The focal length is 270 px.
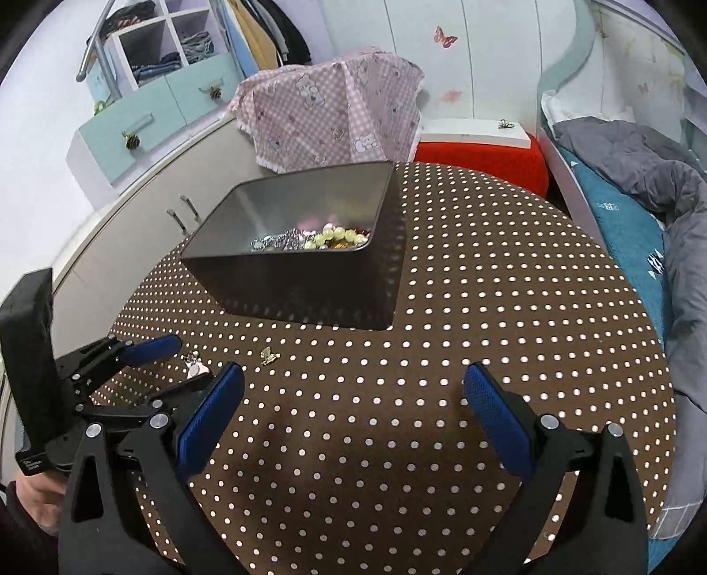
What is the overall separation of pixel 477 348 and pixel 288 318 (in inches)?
4.97

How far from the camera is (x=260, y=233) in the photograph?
25.2 centimetres

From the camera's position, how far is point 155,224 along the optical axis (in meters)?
0.648

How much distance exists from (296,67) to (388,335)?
1.303 m

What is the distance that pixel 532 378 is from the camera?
0.123m

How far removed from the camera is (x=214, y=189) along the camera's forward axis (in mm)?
830

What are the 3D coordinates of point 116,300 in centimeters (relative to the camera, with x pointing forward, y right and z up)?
(55.4, -65.7, -3.1)

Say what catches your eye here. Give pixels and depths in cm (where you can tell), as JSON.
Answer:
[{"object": "dark metal box", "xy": [309, 248]}, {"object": "pink checked cloth", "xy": [336, 111], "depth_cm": 77.0}, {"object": "red bench", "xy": [482, 155], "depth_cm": 105.0}, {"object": "beige cabinet", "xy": [133, 230], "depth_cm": 58.1}]

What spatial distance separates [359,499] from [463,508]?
0.172 feet

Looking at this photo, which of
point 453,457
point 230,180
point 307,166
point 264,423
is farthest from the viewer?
point 307,166

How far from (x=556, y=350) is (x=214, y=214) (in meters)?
0.263

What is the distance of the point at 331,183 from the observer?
19.6cm

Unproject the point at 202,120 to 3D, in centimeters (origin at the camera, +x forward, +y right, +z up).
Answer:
(78.7, -57.2, 64.5)

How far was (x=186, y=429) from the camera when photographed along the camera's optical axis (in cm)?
6.3

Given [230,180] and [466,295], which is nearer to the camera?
[466,295]

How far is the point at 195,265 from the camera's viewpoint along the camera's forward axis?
0.164 m

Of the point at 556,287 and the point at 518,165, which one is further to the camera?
the point at 518,165

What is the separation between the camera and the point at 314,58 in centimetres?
107.2
